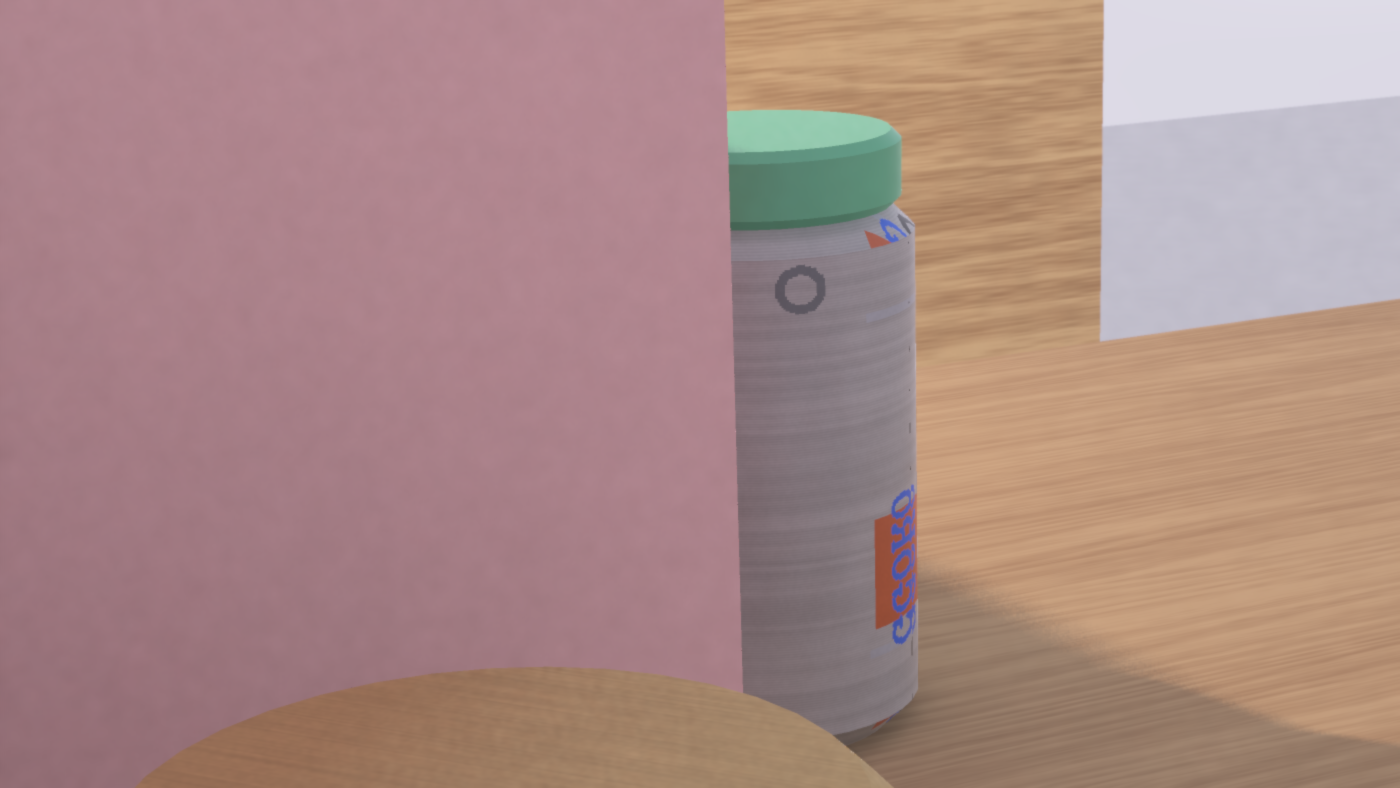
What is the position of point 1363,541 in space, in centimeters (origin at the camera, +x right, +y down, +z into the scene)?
(16.7, 3.7, 61.5)

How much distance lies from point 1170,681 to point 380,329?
27.9 centimetres

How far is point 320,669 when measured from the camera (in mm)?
303

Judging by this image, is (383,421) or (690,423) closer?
(383,421)

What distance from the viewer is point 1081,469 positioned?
68.3 centimetres

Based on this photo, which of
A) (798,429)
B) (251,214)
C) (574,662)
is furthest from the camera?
(798,429)

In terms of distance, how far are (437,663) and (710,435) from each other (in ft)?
0.153

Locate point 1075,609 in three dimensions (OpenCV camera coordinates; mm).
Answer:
(88, 50, 574)

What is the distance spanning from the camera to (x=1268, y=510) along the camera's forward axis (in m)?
0.642

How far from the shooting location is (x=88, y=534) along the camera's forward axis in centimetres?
28.5

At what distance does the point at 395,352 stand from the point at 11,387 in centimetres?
4.6

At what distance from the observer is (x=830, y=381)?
47.2cm

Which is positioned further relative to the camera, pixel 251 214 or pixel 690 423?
pixel 690 423

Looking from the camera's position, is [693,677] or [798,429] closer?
[693,677]

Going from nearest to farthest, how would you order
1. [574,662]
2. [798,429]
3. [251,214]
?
[251,214] → [574,662] → [798,429]

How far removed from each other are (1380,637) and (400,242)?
0.325 m

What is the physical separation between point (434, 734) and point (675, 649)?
103 millimetres

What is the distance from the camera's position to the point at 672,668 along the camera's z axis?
328mm

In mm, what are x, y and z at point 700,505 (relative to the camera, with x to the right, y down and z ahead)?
(0, 15, 325)

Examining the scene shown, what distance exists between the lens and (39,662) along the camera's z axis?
28.5 cm

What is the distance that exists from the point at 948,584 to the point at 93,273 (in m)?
0.345

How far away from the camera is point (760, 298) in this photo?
0.465 metres

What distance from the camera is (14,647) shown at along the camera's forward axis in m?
0.284
